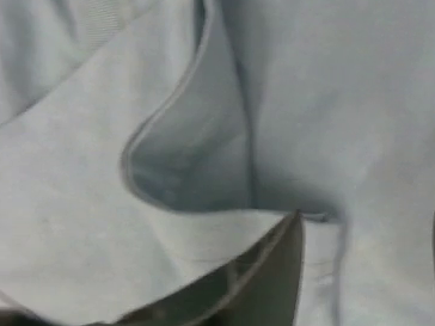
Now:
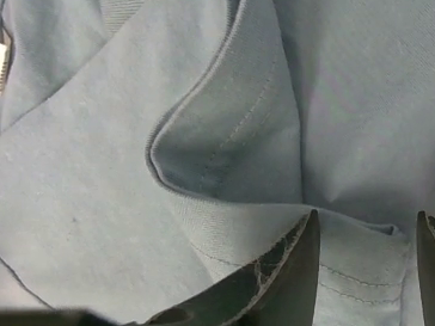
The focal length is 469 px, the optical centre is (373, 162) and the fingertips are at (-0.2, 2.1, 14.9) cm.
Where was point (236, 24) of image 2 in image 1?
[199, 53]
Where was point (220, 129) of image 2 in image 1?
[184, 137]
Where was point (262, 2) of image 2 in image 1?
[220, 37]
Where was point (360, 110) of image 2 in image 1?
[304, 120]
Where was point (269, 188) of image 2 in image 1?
[223, 185]
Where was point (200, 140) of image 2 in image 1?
[167, 146]
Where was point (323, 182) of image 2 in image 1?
[269, 178]
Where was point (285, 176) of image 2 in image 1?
[235, 174]
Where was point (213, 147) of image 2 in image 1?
[177, 152]
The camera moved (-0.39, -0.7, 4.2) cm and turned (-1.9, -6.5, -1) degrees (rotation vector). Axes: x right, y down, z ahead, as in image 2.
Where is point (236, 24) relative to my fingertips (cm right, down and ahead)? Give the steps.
Match in image 1: (199, 53)
Lens distortion: small
Without the rotation = (199, 53) rotated by (1.9, 6.5, 1) degrees = (258, 38)
Disparity in x = 258 - 236 = 22 px
Pixels from centre = 258 - 373 = -115 px
Depth = (focal length · move right - pixels from centre · move ahead) / disparity = (469 · (-0.39) - (-115) · 4.2) / 22 = (-182.91 - (-483)) / 22 = 300.09 / 22 = 13.6 cm
Right of the camera = (x - centre x) · depth / focal length = (236 - 373) · 13.6 / 469 = -4.0 cm
Down from the camera = (y - centre y) · depth / focal length = (24 - 162) · 13.6 / 469 = -4.0 cm
From the fingertips = (right, down, depth) - fingertips = (-4.0, -4.0, 13.6) - (-0.2, 2.1, 14.9) = (-3.8, -6.1, -1.3) cm
Between the fingers? no
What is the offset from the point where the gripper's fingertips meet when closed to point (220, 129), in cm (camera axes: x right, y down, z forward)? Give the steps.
Match in image 1: (184, 137)
Lens distortion: small
Without the rotation = (184, 137) rotated by (1.9, 6.5, 1) degrees = (244, 120)
Disparity in x = 244 - 220 = 24 px
Pixels from centre = 244 - 373 = -129 px
Depth = (focal length · move right - pixels from centre · move ahead) / disparity = (469 · (-0.39) - (-129) · 4.2) / 24 = (-182.91 - (-541.8)) / 24 = 358.89 / 24 = 15.0 cm
Right of the camera = (x - centre x) · depth / focal length = (220 - 373) · 15.0 / 469 = -4.9 cm
Down from the camera = (y - centre y) · depth / focal length = (129 - 162) · 15.0 / 469 = -1.1 cm
From the fingertips = (right, down, depth) - fingertips = (-4.9, -1.1, 15.0) - (-0.2, 2.1, 14.9) = (-4.7, -3.2, 0.1) cm
Between the fingers? no
